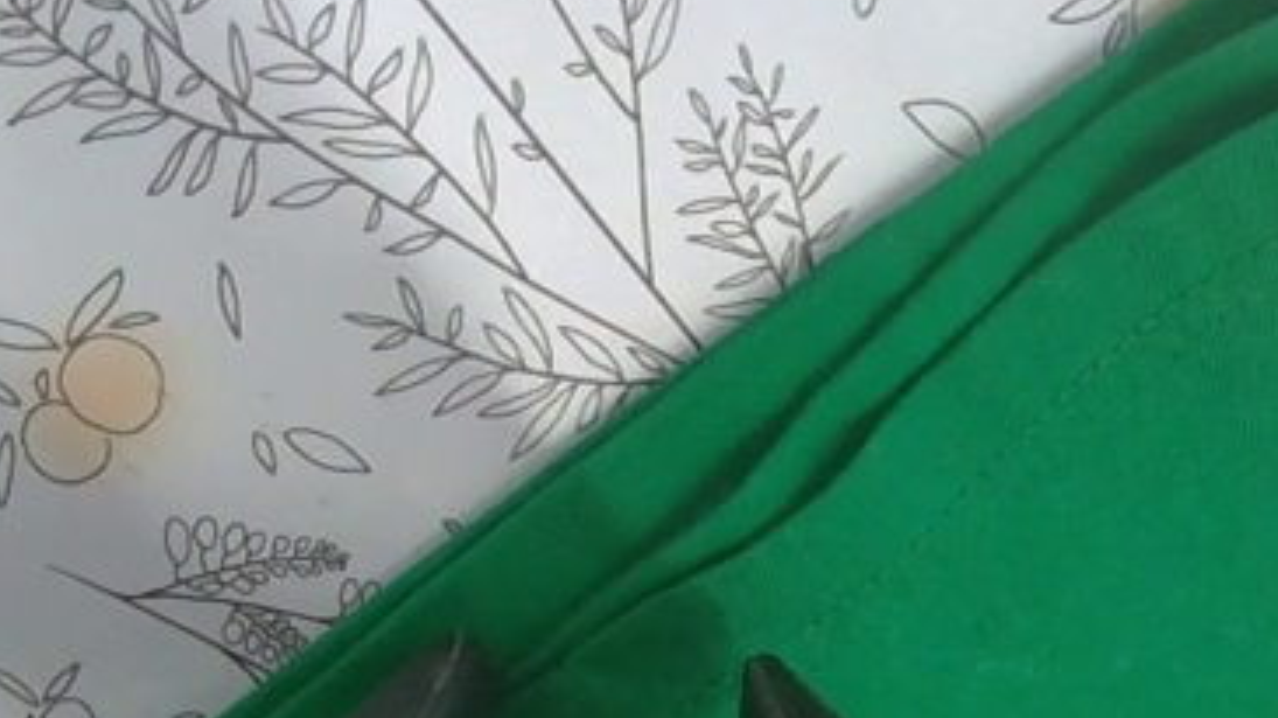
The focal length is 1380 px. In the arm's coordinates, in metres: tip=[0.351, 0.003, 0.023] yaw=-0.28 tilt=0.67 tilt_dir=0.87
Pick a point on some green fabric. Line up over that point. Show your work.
Green fabric: at (1143, 485)
Where the gripper would land: (589, 669)
Offset right in the picture ~ 0.069 m
Offset up in the picture ~ 0.017 m
Picture right, in the arm's axes = (cos(yaw), sin(yaw)) = (cos(-0.28), sin(-0.28)) = (0.961, -0.276)
Picture up, in the arm's axes = (-sin(yaw), cos(yaw)) = (0.276, 0.961)
Move = offset right * picture right + offset up * picture up = 0.069 * (0.961, -0.276) + 0.017 * (0.276, 0.961) = (0.071, -0.003) m
New position = tip + move = (0.351, 0.003) + (0.071, -0.003) = (0.422, 0.000) m
Length of the move = sqrt(0.071**2 + (-0.003)**2) = 0.071 m
Lined up to begin with (within 0.02 m)? 0.071 >= 0.02, so no
